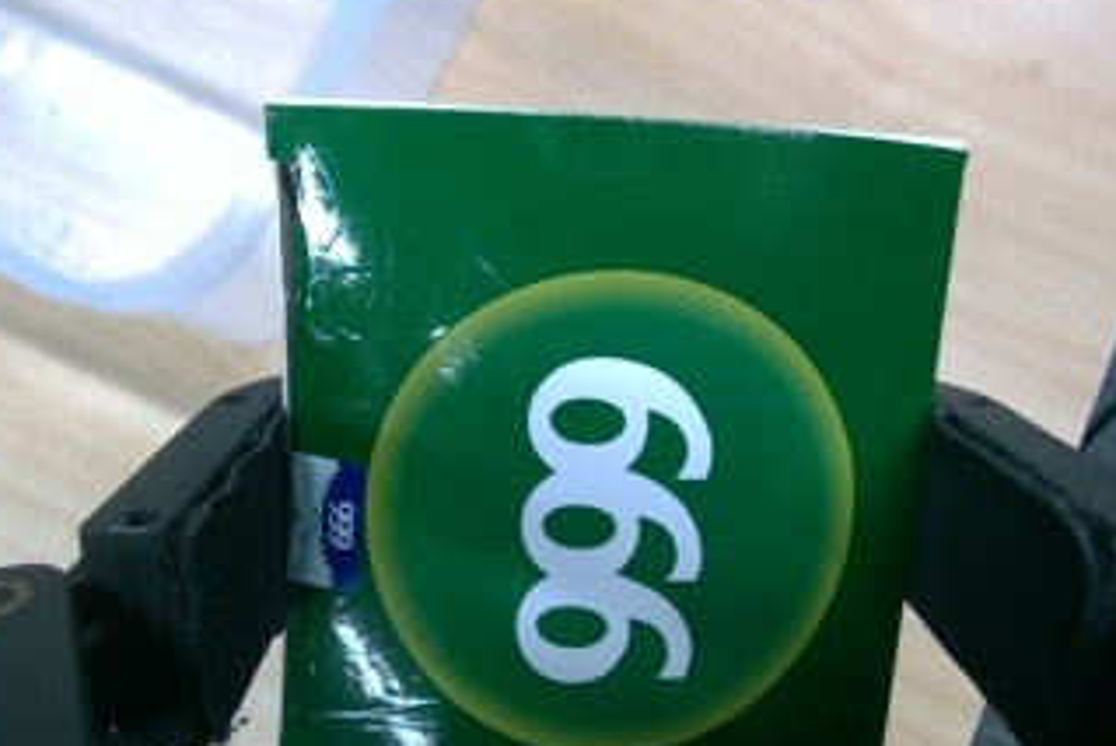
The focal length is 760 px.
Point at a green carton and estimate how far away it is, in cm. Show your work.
Position in the image: (613, 306)
Edges: (292, 444), (921, 444)
Apparent span = 921 - 292 = 629 px
Real span ~ 7.0 cm
Depth = focal length * real span / apparent span = 760 * 7.0 / 629 = 8.5 cm
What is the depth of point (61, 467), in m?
0.256
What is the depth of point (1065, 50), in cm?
29.0
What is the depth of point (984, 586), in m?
0.078
